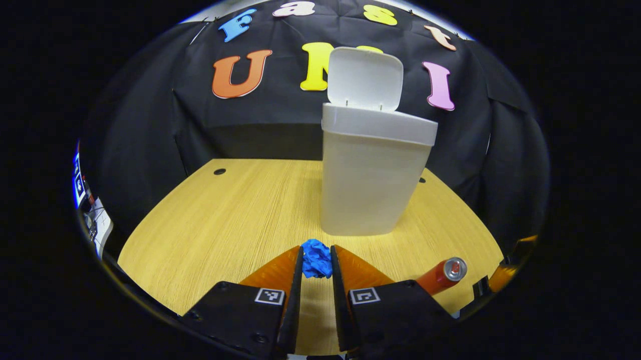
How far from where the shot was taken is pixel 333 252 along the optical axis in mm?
123

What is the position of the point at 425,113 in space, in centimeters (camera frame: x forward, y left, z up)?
(53.1, -47.1, 34.6)

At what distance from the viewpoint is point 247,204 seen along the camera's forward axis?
0.423m

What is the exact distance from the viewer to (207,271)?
21.5cm

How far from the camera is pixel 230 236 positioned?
315 millimetres

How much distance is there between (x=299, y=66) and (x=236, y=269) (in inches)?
30.86

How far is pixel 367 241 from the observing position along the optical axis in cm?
33.0

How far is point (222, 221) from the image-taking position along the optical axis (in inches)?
13.94

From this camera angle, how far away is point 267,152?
709 mm

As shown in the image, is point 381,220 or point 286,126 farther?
point 286,126

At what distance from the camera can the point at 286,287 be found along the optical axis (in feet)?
0.238

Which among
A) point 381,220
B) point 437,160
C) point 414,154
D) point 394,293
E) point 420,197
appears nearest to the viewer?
point 394,293

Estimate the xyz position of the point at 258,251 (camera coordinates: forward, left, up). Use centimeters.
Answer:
(29.1, 12.7, -16.5)

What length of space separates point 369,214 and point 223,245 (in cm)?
32.9

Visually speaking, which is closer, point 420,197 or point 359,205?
point 359,205

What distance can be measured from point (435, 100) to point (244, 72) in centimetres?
85.6

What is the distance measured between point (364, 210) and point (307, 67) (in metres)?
0.641

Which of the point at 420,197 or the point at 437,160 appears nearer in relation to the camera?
the point at 420,197

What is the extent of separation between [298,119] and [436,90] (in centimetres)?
65.4

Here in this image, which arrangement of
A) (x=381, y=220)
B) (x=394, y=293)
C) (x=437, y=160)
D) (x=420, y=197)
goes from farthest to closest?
1. (x=437, y=160)
2. (x=420, y=197)
3. (x=381, y=220)
4. (x=394, y=293)

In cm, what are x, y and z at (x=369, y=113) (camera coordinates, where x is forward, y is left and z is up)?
(19.4, -6.9, 10.6)

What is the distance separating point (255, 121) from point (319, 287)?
2.307 ft

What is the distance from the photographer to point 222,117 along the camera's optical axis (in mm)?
589
